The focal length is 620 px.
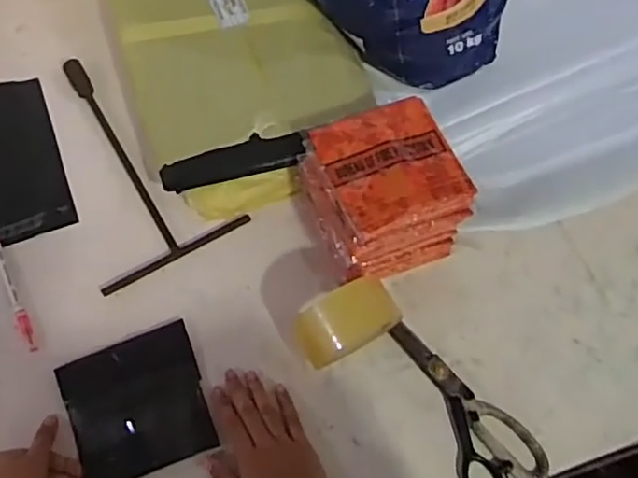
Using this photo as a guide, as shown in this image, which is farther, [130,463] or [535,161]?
[535,161]

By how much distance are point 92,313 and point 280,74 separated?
34.5 centimetres

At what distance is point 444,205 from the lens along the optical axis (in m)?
0.618

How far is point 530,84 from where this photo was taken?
2.636 ft

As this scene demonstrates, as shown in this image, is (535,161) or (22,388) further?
(535,161)

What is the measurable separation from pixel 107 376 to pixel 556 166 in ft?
1.833

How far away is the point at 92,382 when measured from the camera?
0.612 meters

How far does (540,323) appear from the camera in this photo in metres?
0.708

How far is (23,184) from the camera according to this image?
0.699m

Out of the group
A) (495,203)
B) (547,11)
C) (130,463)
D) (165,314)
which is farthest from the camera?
(547,11)

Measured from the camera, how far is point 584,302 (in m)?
0.722

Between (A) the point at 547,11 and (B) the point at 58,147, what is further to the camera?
(A) the point at 547,11

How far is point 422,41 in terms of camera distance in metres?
0.720

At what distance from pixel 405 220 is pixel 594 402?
0.280 meters

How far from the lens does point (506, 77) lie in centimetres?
81.4

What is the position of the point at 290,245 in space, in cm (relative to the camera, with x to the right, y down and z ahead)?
(-3.3, 0.6, 70.4)

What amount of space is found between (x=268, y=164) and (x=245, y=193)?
0.052 m

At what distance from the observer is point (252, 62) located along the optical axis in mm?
722

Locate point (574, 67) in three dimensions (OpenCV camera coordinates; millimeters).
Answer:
(318, -217, 810)

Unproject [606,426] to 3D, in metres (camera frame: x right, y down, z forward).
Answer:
(0.288, 0.188, 0.678)

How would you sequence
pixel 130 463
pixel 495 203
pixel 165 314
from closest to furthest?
pixel 130 463 < pixel 165 314 < pixel 495 203

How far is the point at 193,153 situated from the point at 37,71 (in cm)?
26.7

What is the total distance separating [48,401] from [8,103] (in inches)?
14.71
